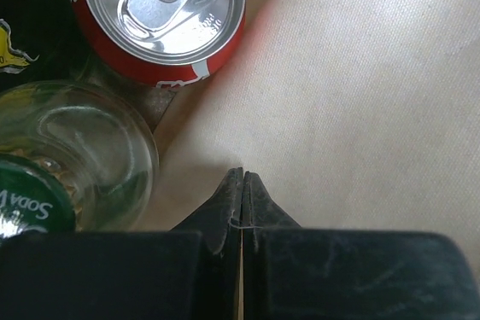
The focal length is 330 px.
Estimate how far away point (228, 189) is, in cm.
11.7
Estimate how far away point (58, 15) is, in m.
0.115
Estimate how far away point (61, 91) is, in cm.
10.5
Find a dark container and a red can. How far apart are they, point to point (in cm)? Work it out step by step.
Dark container: at (7, 19), depth ≈ 9.6 cm
Red can: at (162, 10), depth ≈ 10.7 cm
Gap in the image plane ≈ 4.3 cm
Depth gap = 10.7 − 9.6 = 1.1 cm
Distance = √(gap in the image plane² + depth gap²) = √(4.3² + 1.1²) = 4.4 cm
